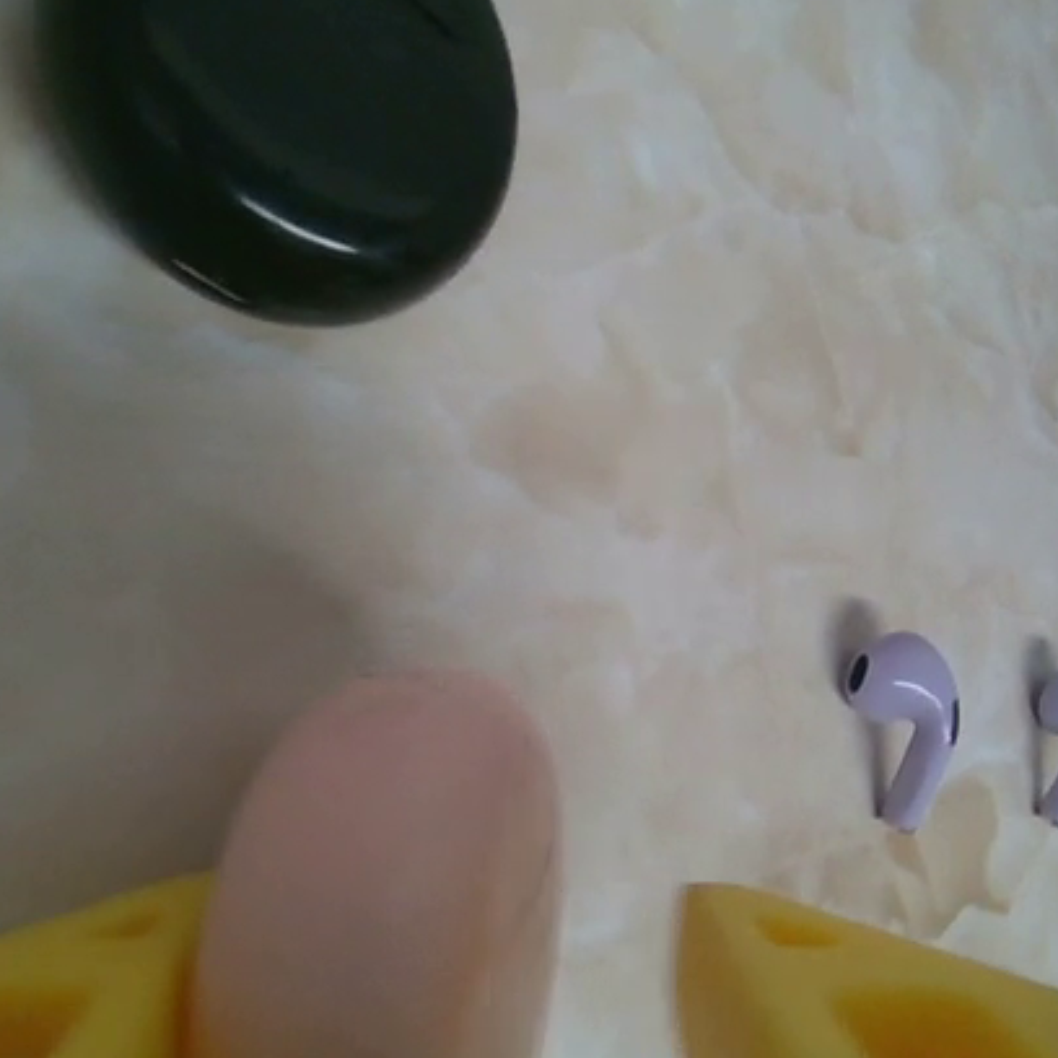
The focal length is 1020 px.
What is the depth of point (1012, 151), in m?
0.230
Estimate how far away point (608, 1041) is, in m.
0.128
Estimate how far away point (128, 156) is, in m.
0.086
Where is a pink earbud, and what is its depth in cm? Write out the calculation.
Position in the image: (898, 680)
Edges: (884, 635), (932, 800)
Apparent span = √((932 − 884)² + (800 − 635)²) = 172 px
Real span ≈ 2.8 cm
Depth = focal length × real span / apparent span = 1020 × 2.8 / 172 = 16.6 cm
